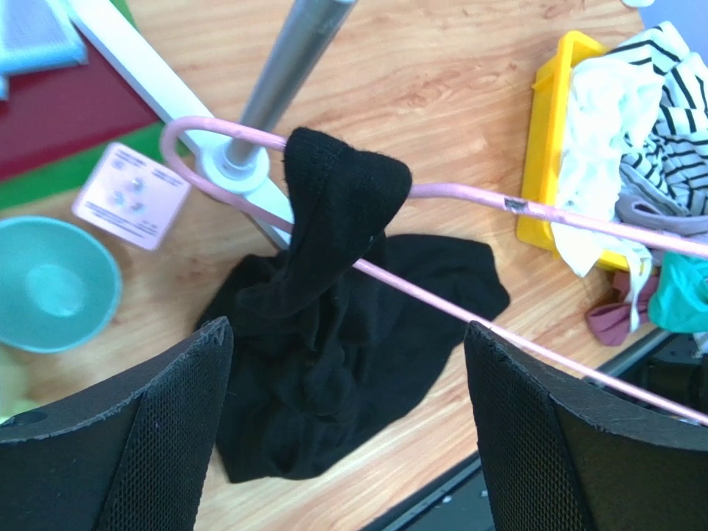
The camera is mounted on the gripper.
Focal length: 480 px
| the point at <9, 164> depth (from camera) | 358 millimeters. |
| the point at <443, 114> z distance from camera | 523 millimeters. |
| the point at <196, 398> distance from lens | 113 millimeters. |
